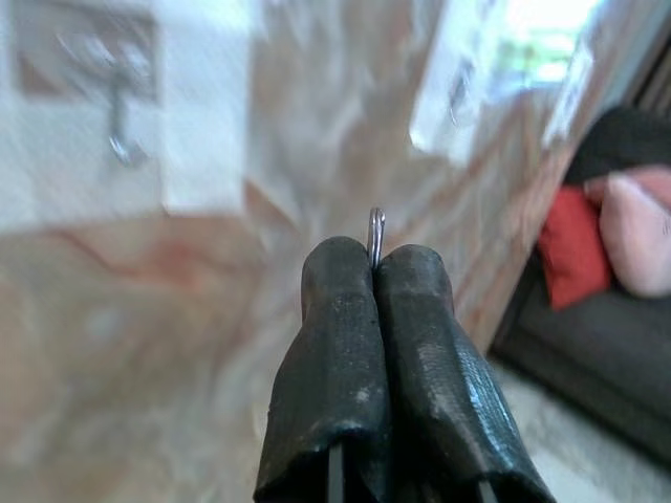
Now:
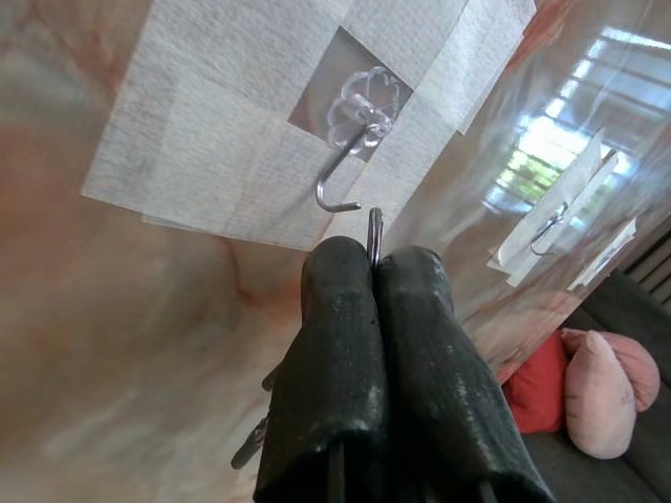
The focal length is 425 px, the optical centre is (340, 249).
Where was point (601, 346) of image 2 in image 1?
[624, 187]
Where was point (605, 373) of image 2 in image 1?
[638, 212]
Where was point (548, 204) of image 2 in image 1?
[442, 65]
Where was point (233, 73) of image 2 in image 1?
out of view
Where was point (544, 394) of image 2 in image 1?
[584, 256]
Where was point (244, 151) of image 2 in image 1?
[3, 143]
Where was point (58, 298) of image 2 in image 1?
out of view
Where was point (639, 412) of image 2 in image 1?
out of view
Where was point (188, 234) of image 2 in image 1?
[4, 237]
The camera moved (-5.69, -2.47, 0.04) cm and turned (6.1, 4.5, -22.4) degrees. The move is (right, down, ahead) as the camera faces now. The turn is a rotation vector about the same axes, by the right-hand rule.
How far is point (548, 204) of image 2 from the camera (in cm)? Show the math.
Match in image 1: (442, 65)
Lens distortion: small
Corrected for the turn = (442, 65) rotated by (-6.1, -4.5, 22.4) degrees = (456, 162)
Shift in x = 456 − 548 = -92 px
Pixels from centre = 456 − 340 = 116 px
Depth = (focal length × move right − pixels from centre × move ahead) ÷ shift = (425 × (-5.69) − 116 × 0.04) ÷ (-92) = (-2418.25 − 4.64) ÷ (-92) = -2422.89 ÷ (-92) = 26.3 cm
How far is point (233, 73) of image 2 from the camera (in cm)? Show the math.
Match in image 1: out of view, so can't triangulate
Depth ≈ 9.2 cm
